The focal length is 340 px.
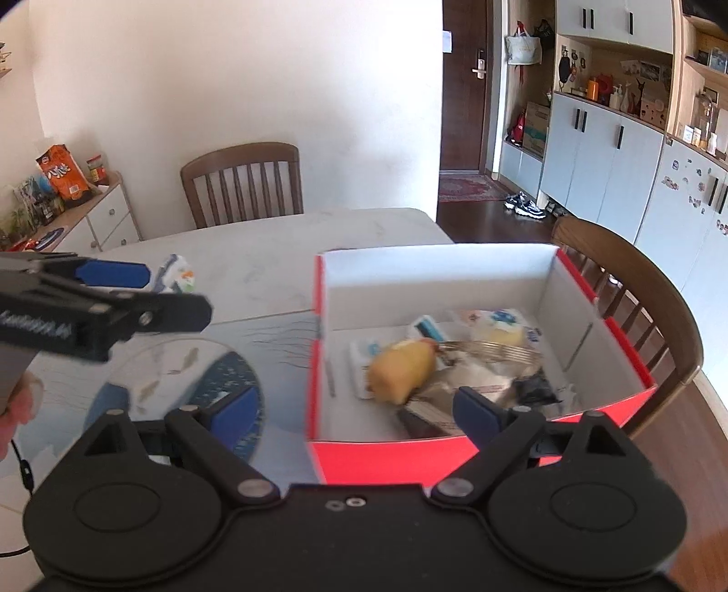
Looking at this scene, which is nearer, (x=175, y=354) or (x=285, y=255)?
(x=175, y=354)

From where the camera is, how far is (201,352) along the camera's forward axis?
1.286 feet

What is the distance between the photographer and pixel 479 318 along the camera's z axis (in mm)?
353

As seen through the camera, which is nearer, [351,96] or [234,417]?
[234,417]

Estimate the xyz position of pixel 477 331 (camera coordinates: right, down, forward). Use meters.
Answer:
(0.128, 0.022, 0.348)

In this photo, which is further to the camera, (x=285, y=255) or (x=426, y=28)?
(x=426, y=28)

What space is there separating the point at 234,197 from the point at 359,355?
3.549 ft

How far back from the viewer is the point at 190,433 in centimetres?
7.0

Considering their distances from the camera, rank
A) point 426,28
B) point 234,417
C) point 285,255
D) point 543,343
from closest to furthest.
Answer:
point 234,417 < point 543,343 < point 285,255 < point 426,28

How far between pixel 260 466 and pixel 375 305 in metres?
0.215

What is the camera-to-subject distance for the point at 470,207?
2.393m

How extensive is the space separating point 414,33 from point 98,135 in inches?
49.26

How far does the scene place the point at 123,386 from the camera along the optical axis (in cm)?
35.0

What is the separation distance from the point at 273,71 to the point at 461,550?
1277mm

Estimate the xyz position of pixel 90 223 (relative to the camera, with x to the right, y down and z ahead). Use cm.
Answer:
(-89.8, -29.5, 84.7)

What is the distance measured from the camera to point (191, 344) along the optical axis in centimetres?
40.3

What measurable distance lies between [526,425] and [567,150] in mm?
2471

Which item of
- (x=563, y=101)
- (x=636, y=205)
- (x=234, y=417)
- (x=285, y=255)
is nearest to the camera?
(x=234, y=417)

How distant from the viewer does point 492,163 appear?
2744 millimetres

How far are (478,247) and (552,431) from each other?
299 mm

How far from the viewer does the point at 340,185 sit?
4.156 ft

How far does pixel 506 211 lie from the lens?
234.9 centimetres

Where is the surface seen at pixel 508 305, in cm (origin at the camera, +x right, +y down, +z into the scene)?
(19.0, -0.7, 39.9)
